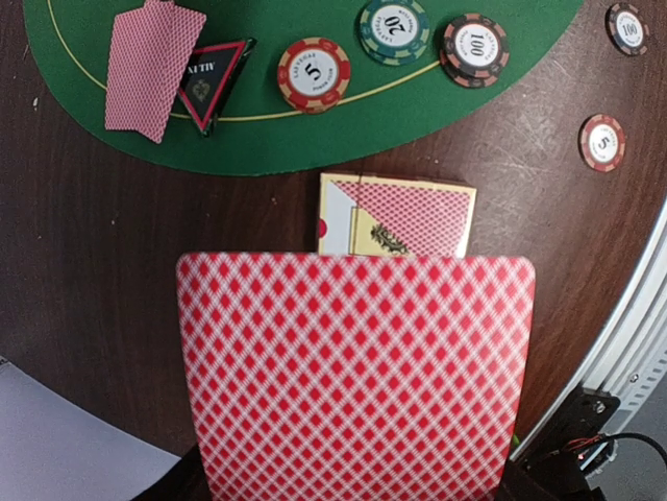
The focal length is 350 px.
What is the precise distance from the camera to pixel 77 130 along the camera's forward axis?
21.3cm

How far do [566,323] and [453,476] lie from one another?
23.9cm

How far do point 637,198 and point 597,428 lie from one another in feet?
0.768

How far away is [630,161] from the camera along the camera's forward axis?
0.615 ft

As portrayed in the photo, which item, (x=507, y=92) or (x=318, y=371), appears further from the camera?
(x=507, y=92)

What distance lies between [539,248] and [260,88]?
8.41 inches

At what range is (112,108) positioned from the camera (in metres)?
0.201

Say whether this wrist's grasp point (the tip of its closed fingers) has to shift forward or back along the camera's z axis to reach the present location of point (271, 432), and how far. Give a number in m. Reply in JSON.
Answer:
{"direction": "back", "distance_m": 0.035}

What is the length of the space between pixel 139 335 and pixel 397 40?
0.309 m

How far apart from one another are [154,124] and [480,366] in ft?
0.755

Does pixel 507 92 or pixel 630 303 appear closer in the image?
pixel 507 92

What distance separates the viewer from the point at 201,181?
0.728 ft

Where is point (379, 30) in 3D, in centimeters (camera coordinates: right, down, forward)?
(2.1, -13.2, 17.1)

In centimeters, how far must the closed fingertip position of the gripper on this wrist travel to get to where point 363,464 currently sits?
3.8

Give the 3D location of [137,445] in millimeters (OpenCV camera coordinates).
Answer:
(-258, 231, 348)

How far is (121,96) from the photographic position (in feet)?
0.642

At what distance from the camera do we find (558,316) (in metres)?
0.237

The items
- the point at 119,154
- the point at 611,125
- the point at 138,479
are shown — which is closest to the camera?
the point at 611,125

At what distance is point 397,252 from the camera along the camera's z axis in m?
0.207

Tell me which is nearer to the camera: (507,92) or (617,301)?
(507,92)

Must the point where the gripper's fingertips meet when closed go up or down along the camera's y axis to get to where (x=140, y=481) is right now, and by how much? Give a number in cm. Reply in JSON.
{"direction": "down", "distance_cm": 21.8}

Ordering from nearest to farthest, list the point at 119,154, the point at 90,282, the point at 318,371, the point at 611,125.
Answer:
1. the point at 318,371
2. the point at 611,125
3. the point at 119,154
4. the point at 90,282

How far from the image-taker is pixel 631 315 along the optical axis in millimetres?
230

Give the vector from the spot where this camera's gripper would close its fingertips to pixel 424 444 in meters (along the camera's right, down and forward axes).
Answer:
(0.014, -0.020, -0.036)

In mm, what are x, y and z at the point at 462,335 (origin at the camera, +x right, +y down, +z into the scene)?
(20, 12, 55)

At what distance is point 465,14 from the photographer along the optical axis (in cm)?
16.6

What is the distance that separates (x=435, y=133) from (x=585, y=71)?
11.8 centimetres
